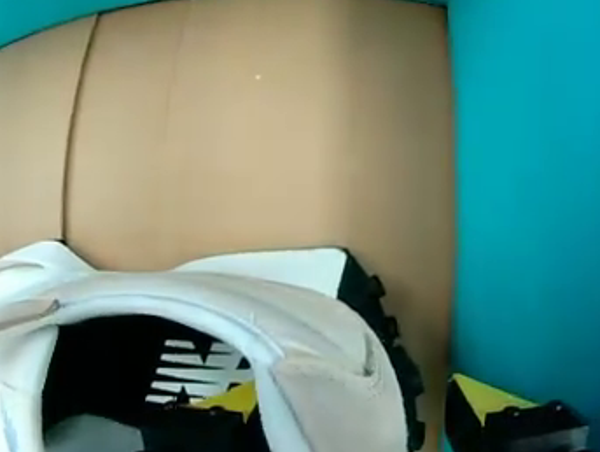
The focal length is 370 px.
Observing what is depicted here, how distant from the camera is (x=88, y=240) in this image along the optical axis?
6.99 inches

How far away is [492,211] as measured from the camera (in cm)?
12.9

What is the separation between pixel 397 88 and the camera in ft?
0.56

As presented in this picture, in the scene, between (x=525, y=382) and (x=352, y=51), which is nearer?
(x=525, y=382)

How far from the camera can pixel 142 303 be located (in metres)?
0.09

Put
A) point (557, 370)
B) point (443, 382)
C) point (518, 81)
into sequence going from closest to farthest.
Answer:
point (557, 370), point (518, 81), point (443, 382)

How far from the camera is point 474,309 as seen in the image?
0.467 feet

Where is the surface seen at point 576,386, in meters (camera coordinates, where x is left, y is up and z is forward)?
(-0.070, -0.042, 0.070)

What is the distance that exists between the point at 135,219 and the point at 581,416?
19.7 centimetres

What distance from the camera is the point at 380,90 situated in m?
0.17

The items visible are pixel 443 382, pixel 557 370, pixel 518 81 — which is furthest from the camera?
pixel 443 382

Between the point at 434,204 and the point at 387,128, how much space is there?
0.04 metres

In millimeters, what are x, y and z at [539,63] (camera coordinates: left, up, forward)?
(-72, 52, 89)

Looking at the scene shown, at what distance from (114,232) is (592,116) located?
203 millimetres

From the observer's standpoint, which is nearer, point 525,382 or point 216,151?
point 525,382

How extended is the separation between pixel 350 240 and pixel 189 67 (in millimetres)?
123

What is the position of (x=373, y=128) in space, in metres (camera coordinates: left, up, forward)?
(-0.034, 0.047, 0.171)

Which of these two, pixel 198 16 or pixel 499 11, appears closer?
pixel 499 11

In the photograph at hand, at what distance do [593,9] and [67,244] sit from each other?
0.800ft

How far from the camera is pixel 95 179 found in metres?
0.18

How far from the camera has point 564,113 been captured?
0.262 feet

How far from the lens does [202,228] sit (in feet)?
0.57

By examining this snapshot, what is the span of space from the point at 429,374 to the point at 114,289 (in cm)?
14.6
